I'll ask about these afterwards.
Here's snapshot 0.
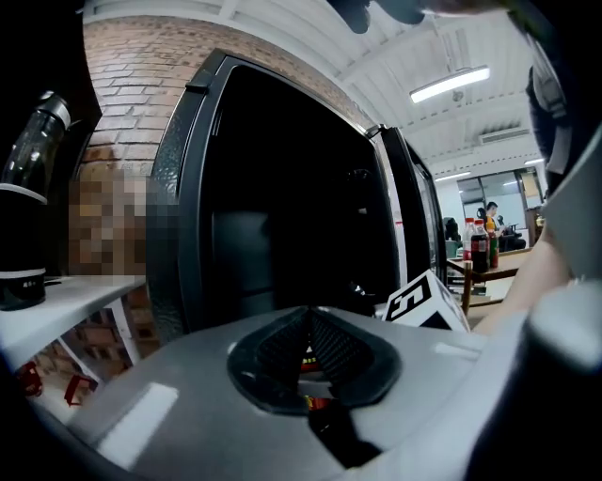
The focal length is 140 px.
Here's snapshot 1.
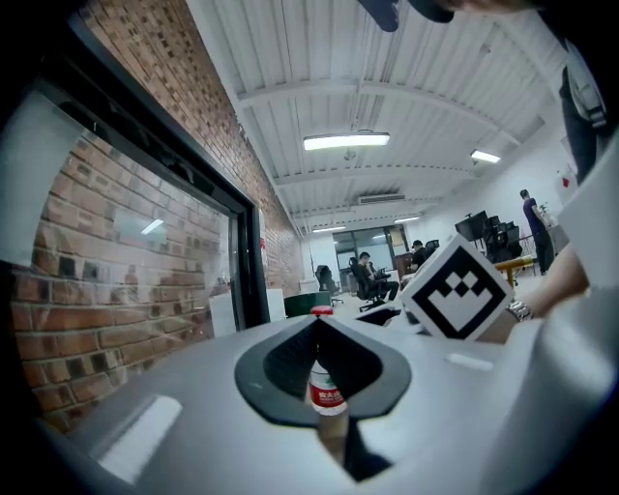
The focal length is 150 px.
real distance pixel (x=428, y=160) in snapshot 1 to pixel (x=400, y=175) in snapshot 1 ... 79.8 centimetres
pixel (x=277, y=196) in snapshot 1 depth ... 269.9 centimetres
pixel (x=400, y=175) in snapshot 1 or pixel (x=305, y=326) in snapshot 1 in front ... pixel (x=305, y=326) in snapshot 1
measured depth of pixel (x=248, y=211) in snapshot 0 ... 41.0 centimetres
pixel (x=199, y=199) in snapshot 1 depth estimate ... 15.5 centimetres
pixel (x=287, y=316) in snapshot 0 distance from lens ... 8.8 centimetres
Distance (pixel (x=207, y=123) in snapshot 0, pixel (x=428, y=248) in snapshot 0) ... 36.7 centimetres
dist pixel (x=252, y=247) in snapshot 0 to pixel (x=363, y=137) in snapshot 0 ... 40.4 centimetres
